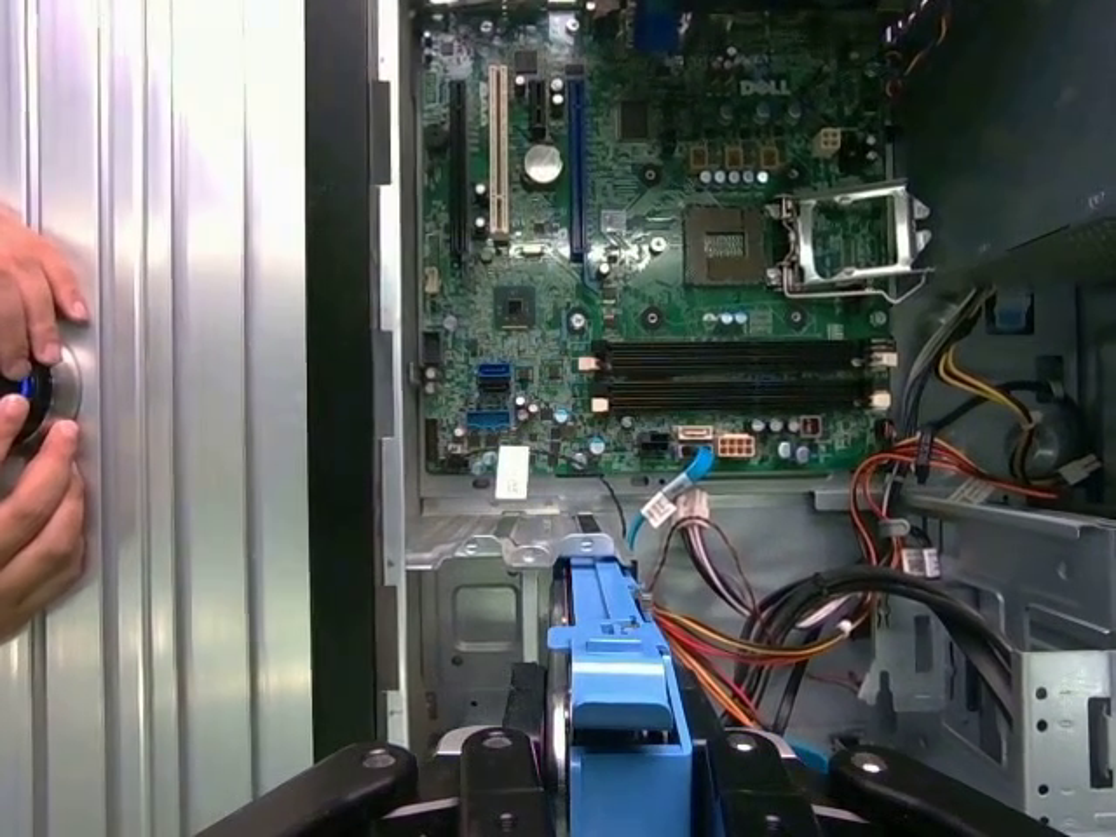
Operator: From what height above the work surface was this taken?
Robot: 37.0cm.
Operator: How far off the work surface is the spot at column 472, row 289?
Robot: 1.6cm.
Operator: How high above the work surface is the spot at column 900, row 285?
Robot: 2.3cm.
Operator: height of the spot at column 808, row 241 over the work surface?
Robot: 2.0cm.
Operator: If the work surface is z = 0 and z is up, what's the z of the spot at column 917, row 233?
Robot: 3.5cm.
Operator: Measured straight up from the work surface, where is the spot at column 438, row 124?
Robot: 1.6cm.
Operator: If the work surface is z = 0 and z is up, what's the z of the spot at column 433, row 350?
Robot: 1.9cm.
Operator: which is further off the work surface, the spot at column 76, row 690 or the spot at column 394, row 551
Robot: The spot at column 394, row 551.
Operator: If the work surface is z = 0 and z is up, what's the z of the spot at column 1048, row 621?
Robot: 12.2cm.
